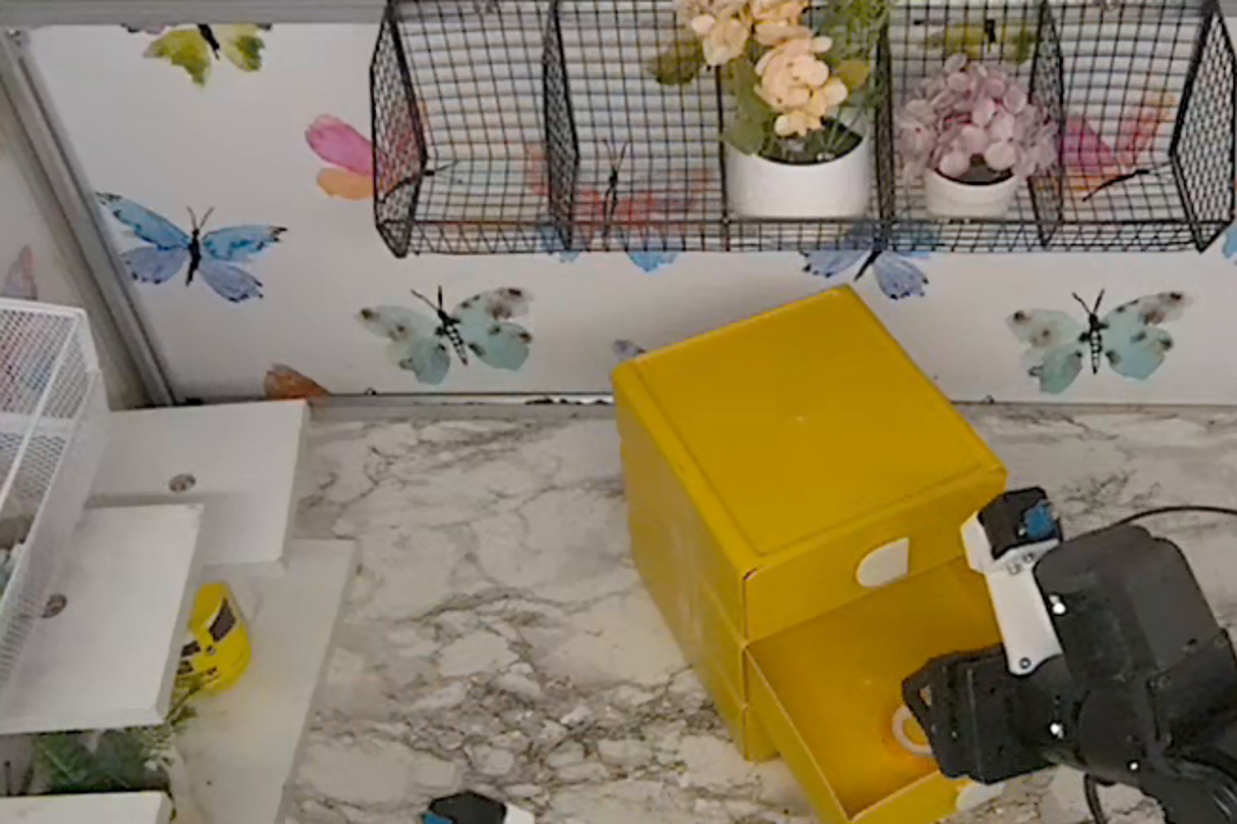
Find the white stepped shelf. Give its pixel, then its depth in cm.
(216, 639), 99.7 cm
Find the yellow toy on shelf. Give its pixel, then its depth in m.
(218, 630), 0.992 m
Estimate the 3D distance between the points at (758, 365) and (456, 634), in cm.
32.5
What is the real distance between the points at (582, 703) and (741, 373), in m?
0.28
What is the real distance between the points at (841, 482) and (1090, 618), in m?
0.28
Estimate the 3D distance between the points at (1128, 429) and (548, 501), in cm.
49.9
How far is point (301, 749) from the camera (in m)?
1.02
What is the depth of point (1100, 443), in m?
1.22
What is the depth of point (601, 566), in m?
1.13
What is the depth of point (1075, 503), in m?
1.18
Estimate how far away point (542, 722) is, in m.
1.04
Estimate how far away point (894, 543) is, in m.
0.88
